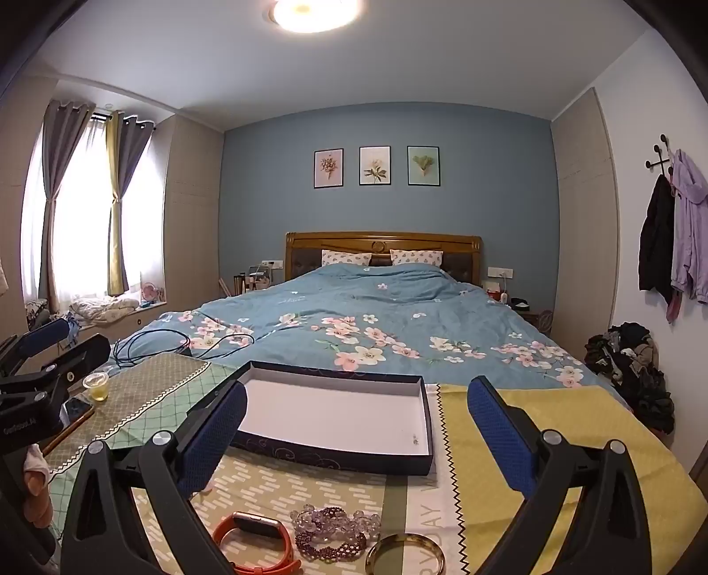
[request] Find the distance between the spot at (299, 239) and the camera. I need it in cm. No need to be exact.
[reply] 252 cm
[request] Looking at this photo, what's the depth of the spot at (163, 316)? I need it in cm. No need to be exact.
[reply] 106 cm
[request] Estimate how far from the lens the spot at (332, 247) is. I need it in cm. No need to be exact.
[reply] 243 cm
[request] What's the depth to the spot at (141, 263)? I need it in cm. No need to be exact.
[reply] 213 cm
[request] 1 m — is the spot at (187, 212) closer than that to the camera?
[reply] No
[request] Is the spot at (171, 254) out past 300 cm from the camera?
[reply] No
